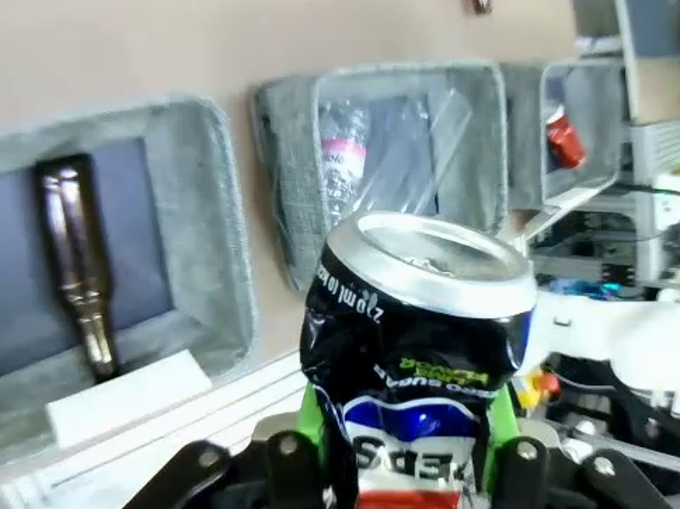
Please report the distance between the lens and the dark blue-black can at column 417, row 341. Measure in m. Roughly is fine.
0.11 m.
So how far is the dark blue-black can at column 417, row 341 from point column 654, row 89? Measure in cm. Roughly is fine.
192 cm.
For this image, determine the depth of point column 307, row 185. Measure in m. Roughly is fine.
0.44 m.
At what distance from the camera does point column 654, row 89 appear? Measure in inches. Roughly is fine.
60 in.
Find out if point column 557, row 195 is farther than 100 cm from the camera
No.
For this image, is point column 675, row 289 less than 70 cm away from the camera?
No.
